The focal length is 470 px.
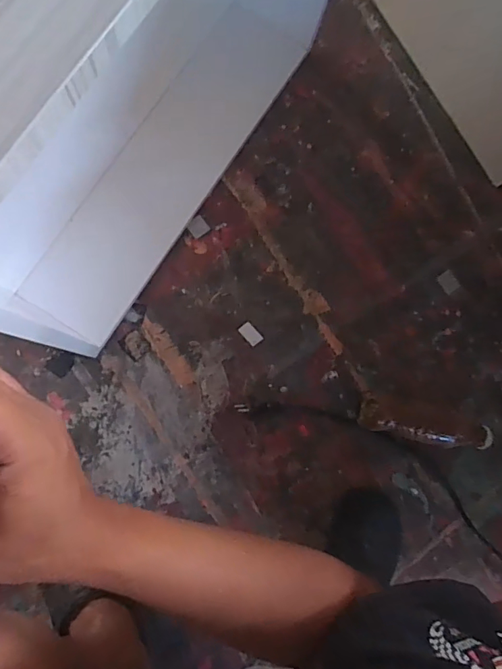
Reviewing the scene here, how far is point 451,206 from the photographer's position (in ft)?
2.514

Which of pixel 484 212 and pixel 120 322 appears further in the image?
pixel 484 212

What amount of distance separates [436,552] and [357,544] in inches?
5.29

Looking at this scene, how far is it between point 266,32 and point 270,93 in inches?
3.17

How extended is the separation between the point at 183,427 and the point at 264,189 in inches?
15.03

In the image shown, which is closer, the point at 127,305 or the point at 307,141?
the point at 127,305

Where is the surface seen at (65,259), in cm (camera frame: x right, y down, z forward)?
(-26.6, -10.7, 67.6)

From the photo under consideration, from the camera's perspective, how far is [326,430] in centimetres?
72.3

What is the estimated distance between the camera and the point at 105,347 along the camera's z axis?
687mm

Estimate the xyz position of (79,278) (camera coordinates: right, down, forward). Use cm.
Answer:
(-24.7, -8.1, 67.9)

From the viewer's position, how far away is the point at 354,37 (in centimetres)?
77.5

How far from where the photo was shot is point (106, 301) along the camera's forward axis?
2.233 ft

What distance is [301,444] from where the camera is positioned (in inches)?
28.17

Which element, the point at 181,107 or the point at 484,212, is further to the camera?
the point at 484,212

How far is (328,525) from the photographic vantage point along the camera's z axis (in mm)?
702

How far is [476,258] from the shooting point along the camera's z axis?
77.2 centimetres

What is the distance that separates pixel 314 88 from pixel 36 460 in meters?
0.737

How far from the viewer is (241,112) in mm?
721

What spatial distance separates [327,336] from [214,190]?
0.285 m

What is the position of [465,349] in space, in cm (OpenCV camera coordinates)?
(34.8, 2.5, 76.5)

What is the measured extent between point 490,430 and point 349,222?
1.277ft
